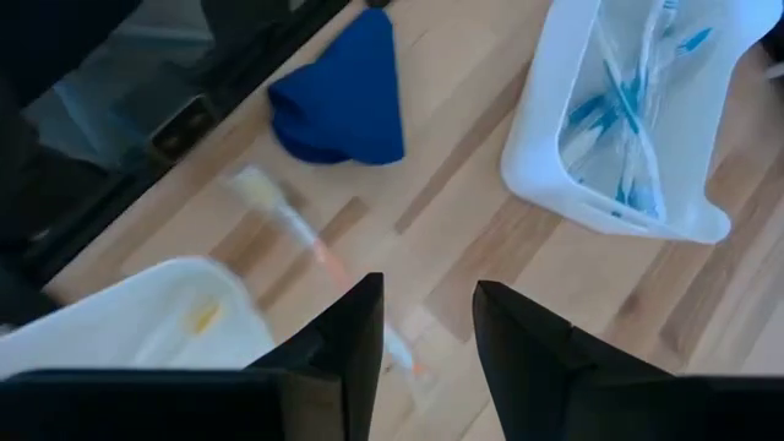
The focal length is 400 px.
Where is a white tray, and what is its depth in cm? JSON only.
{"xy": [553, 184], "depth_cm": 24.9}
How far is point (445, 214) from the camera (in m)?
0.293
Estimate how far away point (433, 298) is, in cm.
28.7
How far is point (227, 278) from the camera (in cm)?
25.4
